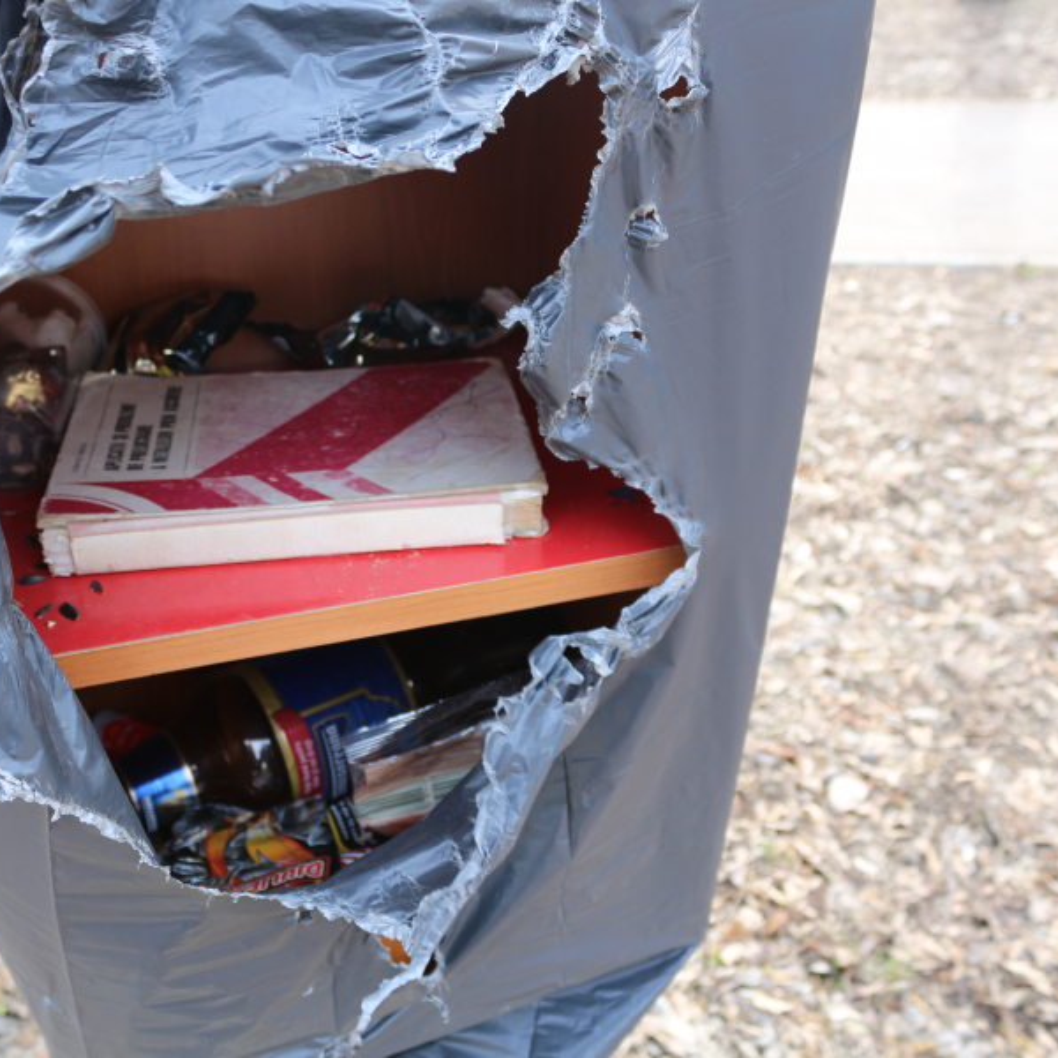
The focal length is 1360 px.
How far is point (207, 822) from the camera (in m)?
0.596
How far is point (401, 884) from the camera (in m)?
0.519
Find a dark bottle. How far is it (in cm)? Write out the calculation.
Position in the image: (312, 713)
Edges: (129, 790), (549, 614)
Span in the image = sqrt((549 - 129)**2 + (790 - 614)**2) = 455 px
Actual span ~ 20.9 cm
Distance from the camera = focal length * actual span / span in the image = 1360 * 20.9 / 455 = 62.5 cm
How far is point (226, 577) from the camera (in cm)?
49.5
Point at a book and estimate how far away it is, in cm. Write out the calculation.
Position in the image: (288, 466)
Edges: (48, 484), (531, 448)
Span in the image = sqrt((531 - 48)**2 + (484 - 448)**2) = 484 px
Actual span ~ 18.2 cm
Distance from the camera = focal length * actual span / span in the image = 1360 * 18.2 / 484 = 51.1 cm
